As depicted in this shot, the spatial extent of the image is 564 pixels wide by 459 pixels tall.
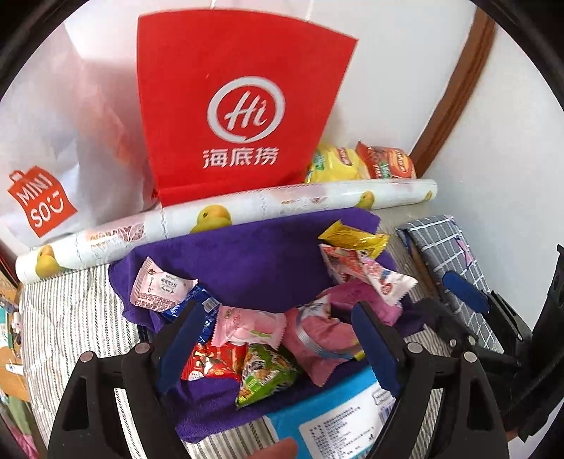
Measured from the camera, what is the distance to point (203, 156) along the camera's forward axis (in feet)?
0.765

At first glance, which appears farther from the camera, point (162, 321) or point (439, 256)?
point (439, 256)

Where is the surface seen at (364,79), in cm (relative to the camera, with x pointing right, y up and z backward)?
(17.2, 33.2, -31.5)

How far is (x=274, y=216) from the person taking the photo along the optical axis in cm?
27.8

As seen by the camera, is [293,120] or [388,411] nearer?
[388,411]

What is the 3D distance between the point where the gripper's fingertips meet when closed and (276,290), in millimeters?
131

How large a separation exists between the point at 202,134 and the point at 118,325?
0.791 ft

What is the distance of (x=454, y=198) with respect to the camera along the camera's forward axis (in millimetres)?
486

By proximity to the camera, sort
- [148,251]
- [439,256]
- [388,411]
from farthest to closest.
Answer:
[439,256] → [148,251] → [388,411]

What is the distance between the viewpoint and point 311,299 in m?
0.262

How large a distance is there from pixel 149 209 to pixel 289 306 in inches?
9.66

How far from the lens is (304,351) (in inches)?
6.84

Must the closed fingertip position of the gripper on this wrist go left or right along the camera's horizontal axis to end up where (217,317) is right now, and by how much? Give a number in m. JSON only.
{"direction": "left", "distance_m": 0.061}

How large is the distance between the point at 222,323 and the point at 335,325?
0.109 meters

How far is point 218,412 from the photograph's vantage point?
0.489 feet

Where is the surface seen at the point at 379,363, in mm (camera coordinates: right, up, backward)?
(43, -50, -75)

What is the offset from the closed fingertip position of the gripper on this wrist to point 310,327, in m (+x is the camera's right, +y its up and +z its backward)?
(0.028, -0.037, -0.051)

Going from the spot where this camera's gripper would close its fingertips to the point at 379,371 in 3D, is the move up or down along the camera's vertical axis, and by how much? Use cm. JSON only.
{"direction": "down", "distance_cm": 1.8}

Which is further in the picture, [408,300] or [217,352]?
[408,300]

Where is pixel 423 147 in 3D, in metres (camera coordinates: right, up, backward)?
(0.449, 0.302, -0.508)

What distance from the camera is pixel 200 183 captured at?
0.872 ft

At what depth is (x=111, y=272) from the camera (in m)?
0.217

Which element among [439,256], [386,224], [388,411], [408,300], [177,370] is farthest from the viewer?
[386,224]

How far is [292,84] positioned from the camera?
0.184 m

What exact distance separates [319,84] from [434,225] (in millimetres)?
372

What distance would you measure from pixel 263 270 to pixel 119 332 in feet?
0.652

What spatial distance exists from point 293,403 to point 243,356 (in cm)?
6.8
